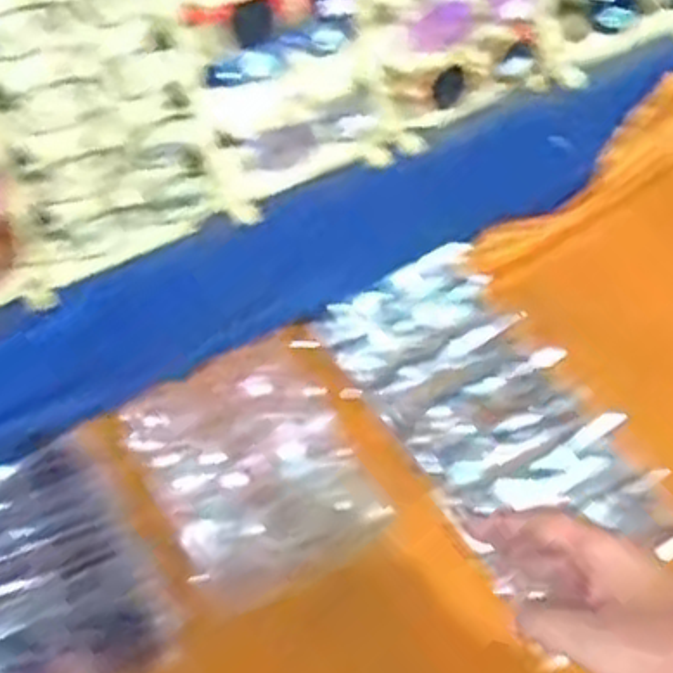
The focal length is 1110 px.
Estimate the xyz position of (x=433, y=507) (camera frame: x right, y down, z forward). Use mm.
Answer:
(72, 127, 830)

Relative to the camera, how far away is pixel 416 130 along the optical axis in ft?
3.16

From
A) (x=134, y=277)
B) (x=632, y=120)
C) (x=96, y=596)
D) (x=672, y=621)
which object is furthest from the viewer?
(x=632, y=120)

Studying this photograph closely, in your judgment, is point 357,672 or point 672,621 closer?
point 672,621

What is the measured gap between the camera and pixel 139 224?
0.88m

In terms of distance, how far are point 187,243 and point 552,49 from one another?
1.189ft

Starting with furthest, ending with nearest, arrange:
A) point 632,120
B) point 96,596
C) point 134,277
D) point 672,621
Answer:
point 632,120 > point 134,277 > point 96,596 > point 672,621

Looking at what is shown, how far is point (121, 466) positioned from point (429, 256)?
12.50 inches

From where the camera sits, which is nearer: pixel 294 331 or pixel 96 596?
pixel 96 596

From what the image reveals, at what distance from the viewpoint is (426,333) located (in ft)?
3.10

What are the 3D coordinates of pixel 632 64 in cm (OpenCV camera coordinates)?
(26.8, -24.7, 100.3)

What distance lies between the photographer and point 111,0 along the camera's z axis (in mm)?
767

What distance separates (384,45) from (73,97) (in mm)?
264

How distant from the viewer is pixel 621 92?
101.6 cm

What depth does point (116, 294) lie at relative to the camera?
914 millimetres

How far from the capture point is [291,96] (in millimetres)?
886

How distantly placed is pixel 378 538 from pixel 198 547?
13.7 cm

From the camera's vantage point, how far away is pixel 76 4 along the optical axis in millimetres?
758

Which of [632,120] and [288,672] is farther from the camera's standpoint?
[632,120]

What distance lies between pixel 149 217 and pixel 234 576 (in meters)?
0.29

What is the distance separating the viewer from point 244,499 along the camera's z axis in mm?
866

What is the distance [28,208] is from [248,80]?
0.651ft

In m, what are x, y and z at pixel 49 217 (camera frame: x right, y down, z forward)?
(-0.224, -0.093, 0.853)
